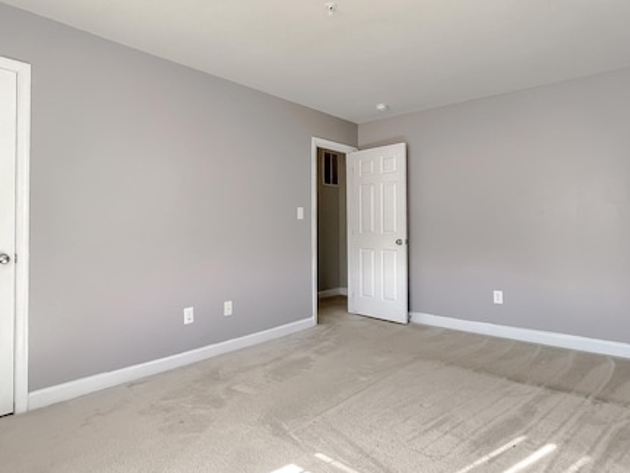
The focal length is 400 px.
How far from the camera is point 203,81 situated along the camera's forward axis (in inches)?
132

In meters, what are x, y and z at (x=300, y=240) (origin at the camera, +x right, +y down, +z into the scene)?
(-0.15, 0.03, 4.25)

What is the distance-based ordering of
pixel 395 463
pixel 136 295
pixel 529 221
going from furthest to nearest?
pixel 529 221 > pixel 136 295 > pixel 395 463

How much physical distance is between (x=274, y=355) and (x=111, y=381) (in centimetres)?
123

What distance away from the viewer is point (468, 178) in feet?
13.8

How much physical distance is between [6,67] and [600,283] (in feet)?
15.3

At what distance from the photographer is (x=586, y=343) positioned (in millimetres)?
3544

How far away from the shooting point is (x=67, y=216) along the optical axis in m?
2.61

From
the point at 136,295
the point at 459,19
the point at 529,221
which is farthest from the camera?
the point at 529,221

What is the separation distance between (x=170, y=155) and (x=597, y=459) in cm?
323

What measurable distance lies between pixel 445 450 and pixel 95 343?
2.27 meters

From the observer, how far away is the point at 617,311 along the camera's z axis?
340cm

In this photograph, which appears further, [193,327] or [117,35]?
[193,327]

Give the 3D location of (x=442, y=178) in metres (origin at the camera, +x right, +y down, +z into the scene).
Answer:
(1.40, -0.64, 4.38)

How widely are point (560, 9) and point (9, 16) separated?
331 centimetres

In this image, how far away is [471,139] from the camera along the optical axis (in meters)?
4.15

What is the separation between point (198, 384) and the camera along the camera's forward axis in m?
2.85

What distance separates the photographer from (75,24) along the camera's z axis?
8.37 ft

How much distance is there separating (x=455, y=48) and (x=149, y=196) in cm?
254

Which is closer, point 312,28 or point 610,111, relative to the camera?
point 312,28

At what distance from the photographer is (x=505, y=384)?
285 centimetres

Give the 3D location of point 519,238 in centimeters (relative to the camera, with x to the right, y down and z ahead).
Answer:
(200, 1, 390)

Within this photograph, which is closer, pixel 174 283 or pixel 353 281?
pixel 174 283
